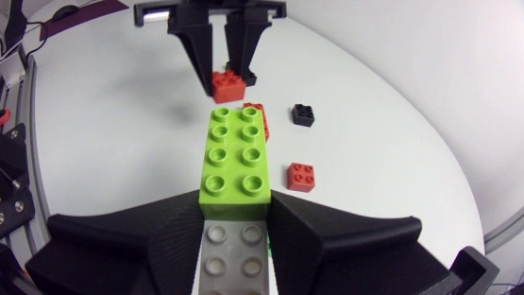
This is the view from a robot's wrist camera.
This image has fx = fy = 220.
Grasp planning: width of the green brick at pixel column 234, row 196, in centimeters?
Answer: 3.2 cm.
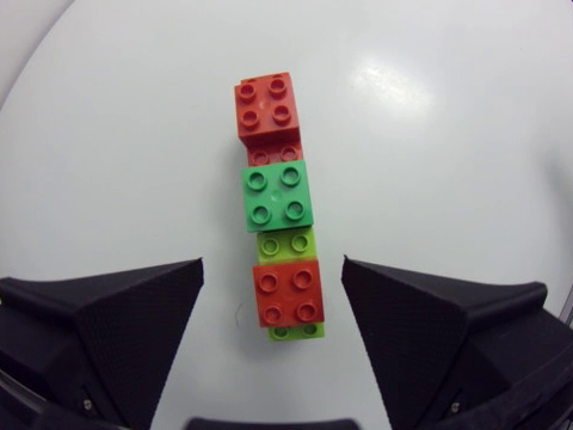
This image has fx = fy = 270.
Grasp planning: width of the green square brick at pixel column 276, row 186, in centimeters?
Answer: 3.1 cm.
